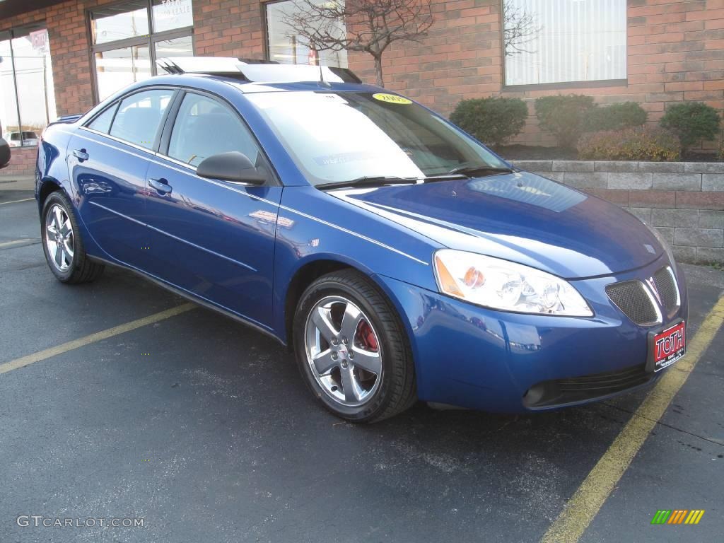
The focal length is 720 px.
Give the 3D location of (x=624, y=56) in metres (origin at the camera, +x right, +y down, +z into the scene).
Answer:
(3.07, -2.52, 8.46)

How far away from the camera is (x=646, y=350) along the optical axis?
115 inches

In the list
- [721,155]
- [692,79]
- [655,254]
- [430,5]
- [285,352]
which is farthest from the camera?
[430,5]

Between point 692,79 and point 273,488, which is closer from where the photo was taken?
point 273,488

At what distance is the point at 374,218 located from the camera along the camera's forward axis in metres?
3.19

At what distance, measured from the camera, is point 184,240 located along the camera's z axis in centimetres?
405

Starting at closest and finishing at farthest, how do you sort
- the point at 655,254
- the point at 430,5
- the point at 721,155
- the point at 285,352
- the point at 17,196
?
the point at 655,254 < the point at 285,352 < the point at 721,155 < the point at 430,5 < the point at 17,196

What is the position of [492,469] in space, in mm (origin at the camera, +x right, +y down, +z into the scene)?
(539, 816, 2986)

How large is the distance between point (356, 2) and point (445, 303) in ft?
23.5

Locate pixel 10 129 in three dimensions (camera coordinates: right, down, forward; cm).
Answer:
(-803, -325, 1650)

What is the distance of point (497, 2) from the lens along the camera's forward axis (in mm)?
9148

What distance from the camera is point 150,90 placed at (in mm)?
4664

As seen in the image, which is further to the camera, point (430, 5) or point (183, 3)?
point (183, 3)

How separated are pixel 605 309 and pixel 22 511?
7.70 feet

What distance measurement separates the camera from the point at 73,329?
15.4 ft

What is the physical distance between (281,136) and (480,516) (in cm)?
212

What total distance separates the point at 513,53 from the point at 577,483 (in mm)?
7427

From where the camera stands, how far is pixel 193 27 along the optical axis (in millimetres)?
12617

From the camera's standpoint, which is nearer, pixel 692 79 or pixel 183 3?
pixel 692 79

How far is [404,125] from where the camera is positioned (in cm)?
427

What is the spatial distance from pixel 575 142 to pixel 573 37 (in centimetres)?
143

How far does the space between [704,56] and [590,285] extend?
611 cm

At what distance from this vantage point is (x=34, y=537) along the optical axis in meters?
2.53
